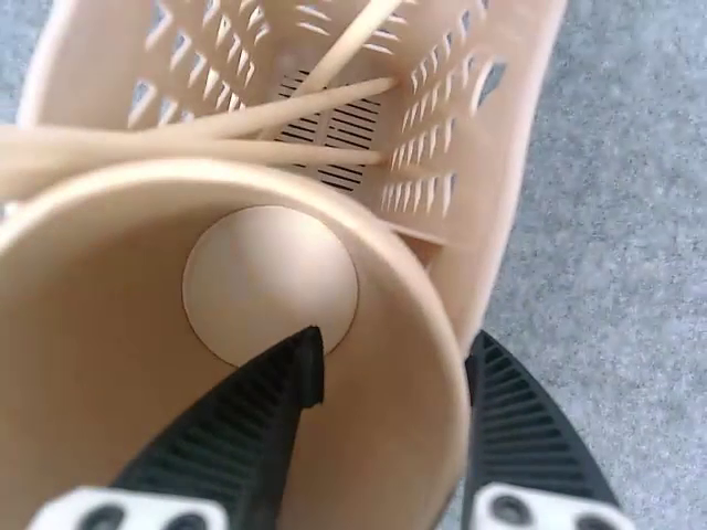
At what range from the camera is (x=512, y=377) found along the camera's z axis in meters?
0.110

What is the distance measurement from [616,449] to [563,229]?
0.122m

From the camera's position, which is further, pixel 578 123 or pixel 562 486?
pixel 578 123

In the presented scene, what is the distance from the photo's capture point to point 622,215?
0.762ft

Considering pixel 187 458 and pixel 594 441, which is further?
pixel 594 441

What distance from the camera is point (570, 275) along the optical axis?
237mm

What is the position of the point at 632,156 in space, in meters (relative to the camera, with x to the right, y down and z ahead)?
(0.128, -0.047, 0.227)

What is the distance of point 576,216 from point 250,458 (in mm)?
194

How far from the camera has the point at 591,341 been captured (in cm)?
24.5

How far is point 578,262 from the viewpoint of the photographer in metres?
0.236

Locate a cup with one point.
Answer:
(271, 287)

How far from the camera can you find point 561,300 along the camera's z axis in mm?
239

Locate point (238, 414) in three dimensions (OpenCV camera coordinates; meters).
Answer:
(-0.022, 0.031, 0.101)

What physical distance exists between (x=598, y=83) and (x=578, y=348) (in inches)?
4.83

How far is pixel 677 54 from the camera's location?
0.723 feet

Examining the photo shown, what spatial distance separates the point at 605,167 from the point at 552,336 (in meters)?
0.082

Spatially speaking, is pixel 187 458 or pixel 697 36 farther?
pixel 697 36

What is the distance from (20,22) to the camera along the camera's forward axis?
0.219 m
